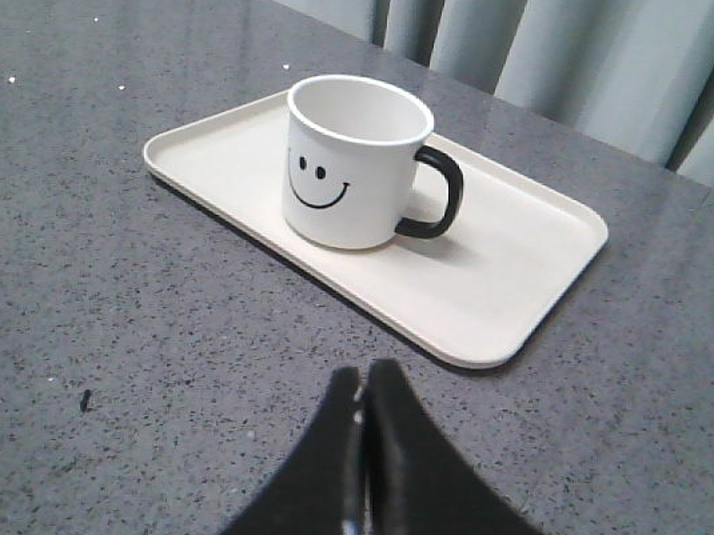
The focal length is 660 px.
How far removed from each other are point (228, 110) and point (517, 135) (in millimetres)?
271

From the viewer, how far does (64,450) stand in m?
0.298

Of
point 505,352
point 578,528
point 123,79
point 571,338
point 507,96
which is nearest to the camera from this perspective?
point 578,528

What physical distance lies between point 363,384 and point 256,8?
75.0 cm

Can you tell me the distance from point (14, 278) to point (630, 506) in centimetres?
34.4

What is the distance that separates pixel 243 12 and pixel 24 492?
2.013 feet

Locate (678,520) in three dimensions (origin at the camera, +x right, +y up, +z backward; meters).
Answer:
(0.153, -0.120, -0.321)

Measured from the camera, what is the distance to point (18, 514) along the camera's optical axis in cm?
27.3

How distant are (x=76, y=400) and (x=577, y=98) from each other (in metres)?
0.558

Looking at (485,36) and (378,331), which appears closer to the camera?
(378,331)

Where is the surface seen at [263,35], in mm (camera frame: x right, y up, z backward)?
(-102, 254, -710)

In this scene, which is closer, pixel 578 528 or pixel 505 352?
pixel 578 528

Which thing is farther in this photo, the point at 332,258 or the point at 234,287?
the point at 332,258

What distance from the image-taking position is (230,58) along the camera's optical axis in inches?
25.74

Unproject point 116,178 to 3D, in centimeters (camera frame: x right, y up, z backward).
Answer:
(-16.9, 6.3, -46.2)

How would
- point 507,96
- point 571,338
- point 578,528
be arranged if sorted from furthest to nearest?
1. point 507,96
2. point 571,338
3. point 578,528

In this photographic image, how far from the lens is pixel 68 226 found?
415 mm

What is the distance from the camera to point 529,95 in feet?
2.214

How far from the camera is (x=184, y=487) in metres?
0.293

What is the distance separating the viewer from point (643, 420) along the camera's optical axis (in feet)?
1.204

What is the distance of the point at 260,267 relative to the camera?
1.356 ft

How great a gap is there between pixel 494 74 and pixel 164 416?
0.543m

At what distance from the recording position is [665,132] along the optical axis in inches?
23.99
